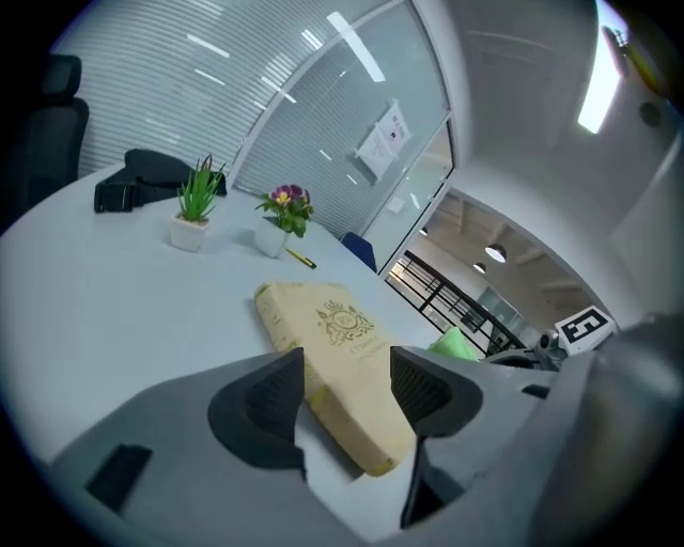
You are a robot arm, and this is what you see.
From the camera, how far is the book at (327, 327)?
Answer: Its depth is about 17.4 cm.
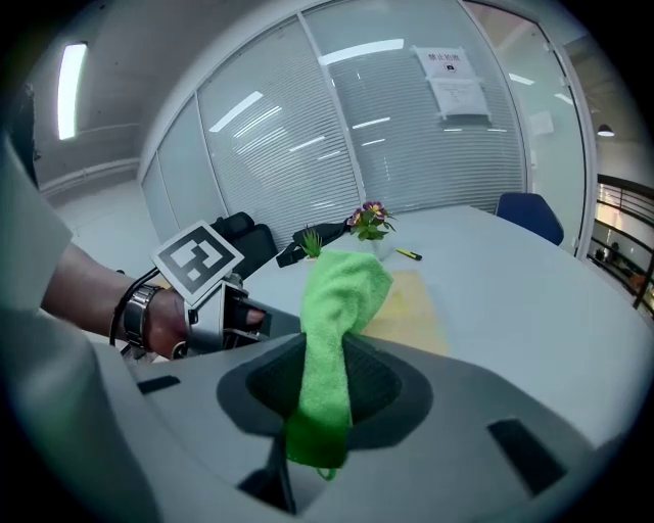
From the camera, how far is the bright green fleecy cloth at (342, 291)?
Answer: Its depth is about 11.2 cm.
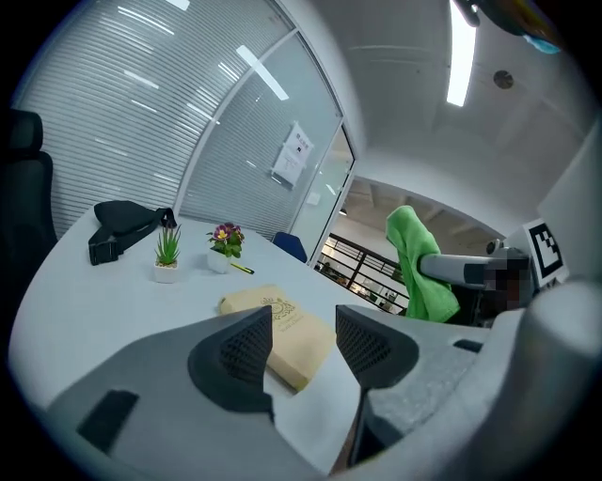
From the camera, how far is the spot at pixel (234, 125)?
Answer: Its depth is about 66.9 cm.
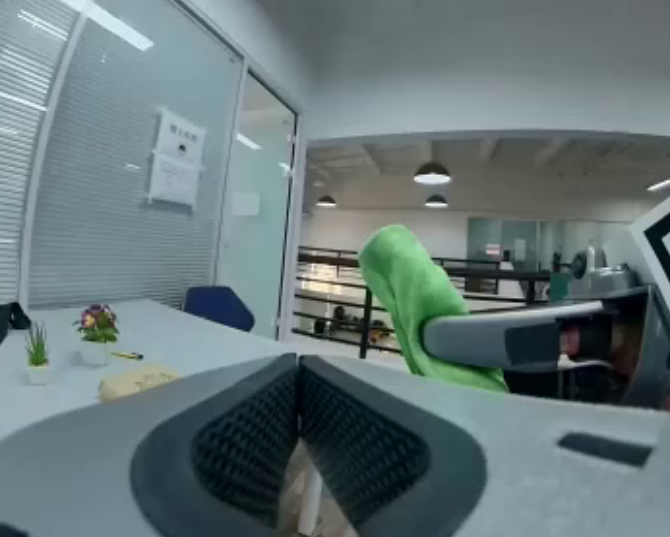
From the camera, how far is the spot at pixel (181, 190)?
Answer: Its depth is about 136.5 cm.
